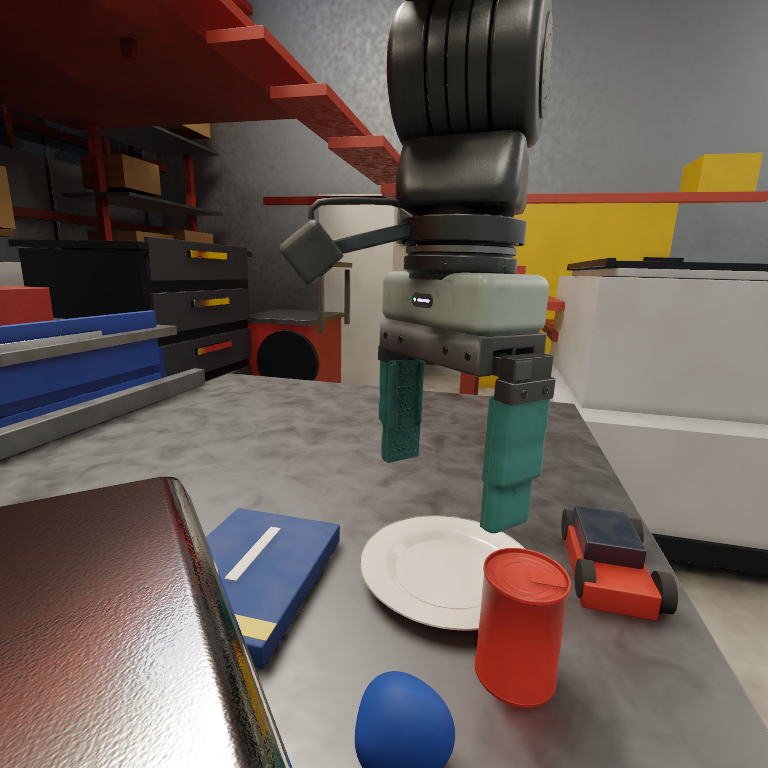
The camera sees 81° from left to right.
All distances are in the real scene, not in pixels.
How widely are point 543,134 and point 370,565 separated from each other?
557.4 cm

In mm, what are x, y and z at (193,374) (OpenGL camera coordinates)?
(-475, 24, -1120)

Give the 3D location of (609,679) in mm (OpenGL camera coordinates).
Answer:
(175, -229, -348)

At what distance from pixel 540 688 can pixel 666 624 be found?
0.544ft

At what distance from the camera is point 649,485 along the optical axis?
5.573 ft

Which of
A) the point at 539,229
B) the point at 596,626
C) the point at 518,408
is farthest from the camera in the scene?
the point at 539,229

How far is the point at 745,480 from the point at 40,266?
2874mm

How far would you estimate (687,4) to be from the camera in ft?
14.27

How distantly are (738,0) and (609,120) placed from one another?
139.3cm

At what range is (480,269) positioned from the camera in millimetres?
229

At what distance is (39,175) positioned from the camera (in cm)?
452.9

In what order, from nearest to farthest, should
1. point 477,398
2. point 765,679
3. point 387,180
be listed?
point 477,398, point 765,679, point 387,180

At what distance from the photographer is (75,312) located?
1.89m

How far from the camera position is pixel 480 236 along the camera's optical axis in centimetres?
22.2

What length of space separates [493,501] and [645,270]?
183.7 centimetres

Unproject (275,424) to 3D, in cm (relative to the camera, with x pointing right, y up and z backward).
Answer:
(-21.7, -8.1, -89.7)

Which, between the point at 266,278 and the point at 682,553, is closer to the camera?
the point at 682,553

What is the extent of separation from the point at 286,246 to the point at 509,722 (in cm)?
34.4

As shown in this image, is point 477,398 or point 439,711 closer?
point 439,711

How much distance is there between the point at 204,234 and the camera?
556.4cm

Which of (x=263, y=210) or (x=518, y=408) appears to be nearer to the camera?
(x=518, y=408)

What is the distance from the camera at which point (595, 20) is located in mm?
4548

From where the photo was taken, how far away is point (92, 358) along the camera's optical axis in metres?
1.27
